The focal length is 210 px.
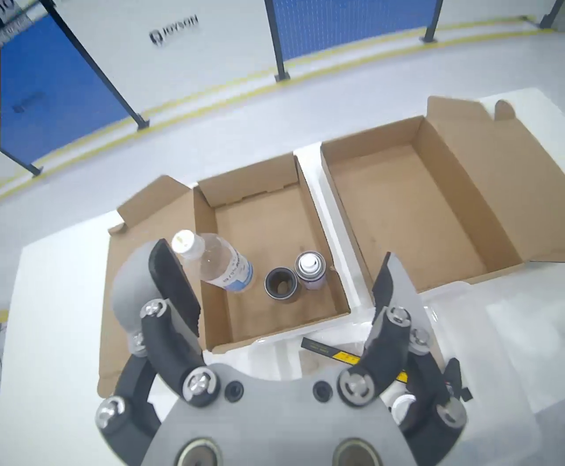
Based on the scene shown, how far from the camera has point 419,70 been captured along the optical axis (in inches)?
65.68

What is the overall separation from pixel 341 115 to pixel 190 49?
4.581 feet

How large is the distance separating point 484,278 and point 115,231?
2.351 feet

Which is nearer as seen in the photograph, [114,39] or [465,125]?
[465,125]

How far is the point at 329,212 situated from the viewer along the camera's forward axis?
0.429m

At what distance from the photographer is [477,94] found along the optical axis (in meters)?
1.459

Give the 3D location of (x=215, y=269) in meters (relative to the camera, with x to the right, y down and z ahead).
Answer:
(-0.084, 0.037, 0.281)

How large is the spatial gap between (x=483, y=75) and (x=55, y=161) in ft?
14.261

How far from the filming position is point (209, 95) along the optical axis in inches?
81.13

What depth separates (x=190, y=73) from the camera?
72.96 inches

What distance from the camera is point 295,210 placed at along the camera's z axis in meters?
0.440

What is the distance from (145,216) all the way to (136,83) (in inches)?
85.91

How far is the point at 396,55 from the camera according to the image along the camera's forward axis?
1.795 metres

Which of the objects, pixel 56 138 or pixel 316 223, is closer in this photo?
pixel 316 223

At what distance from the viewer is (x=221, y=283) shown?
31.7cm

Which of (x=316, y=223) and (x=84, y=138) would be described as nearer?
(x=316, y=223)

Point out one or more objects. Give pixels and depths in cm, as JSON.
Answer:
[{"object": "spray can", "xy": [311, 270], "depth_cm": 28.5}]

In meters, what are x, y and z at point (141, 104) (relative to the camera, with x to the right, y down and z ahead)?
(-1.361, -1.367, 1.997)
